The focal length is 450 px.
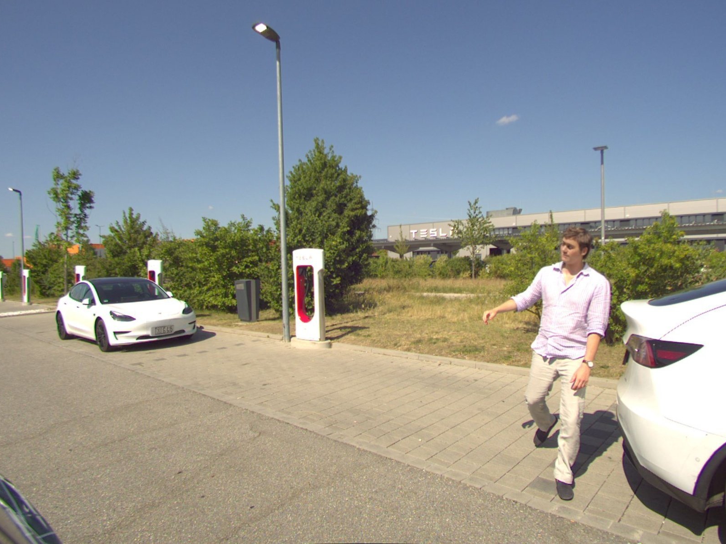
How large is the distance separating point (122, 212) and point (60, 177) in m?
11.4

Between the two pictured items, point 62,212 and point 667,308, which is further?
point 62,212

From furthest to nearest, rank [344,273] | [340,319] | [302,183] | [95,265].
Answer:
[95,265], [302,183], [344,273], [340,319]

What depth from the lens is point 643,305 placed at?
2.86 m

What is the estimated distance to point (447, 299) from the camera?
15.5 metres

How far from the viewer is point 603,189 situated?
15715mm

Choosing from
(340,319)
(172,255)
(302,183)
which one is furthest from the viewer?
(172,255)

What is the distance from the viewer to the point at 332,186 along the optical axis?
51.6 ft

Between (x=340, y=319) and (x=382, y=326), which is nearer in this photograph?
(x=382, y=326)

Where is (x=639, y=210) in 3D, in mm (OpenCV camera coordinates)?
(36802, -7955, 59886)

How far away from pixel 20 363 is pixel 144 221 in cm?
2617

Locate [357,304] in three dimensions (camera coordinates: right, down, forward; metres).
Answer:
(-0.18, 1.01, 14.38)

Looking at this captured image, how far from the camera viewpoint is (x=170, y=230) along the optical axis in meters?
18.0

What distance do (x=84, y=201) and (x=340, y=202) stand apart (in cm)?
1295

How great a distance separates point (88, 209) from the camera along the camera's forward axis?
70.0 ft

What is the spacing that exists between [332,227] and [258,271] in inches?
104

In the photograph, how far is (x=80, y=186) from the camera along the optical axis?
20.5 metres

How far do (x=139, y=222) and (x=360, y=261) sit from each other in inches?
879

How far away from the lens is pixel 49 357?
336 inches

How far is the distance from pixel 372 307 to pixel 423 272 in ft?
64.2

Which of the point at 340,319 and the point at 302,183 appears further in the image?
the point at 302,183

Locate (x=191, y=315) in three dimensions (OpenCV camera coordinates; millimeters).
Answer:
(-3729, 930, 9900)

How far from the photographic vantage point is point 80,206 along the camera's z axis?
20642 millimetres
